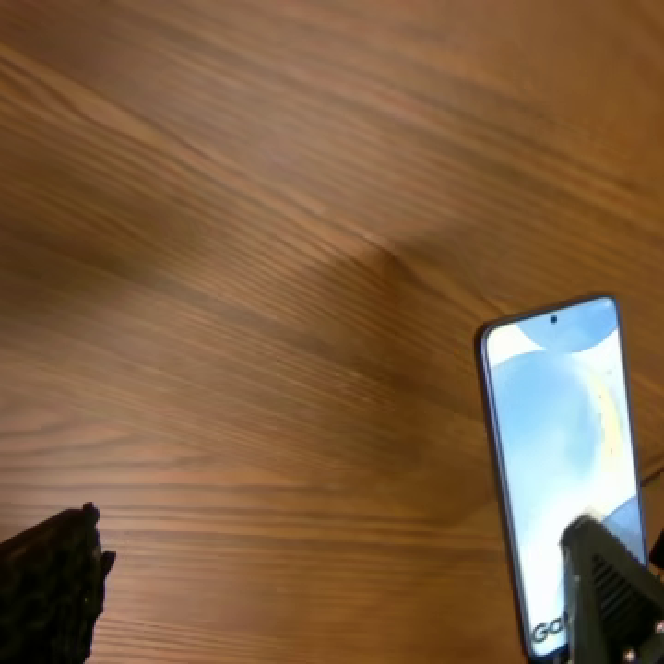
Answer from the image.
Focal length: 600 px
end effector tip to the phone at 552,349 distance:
6.7 in
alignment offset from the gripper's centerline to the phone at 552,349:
2.6 in right, 1.7 in down
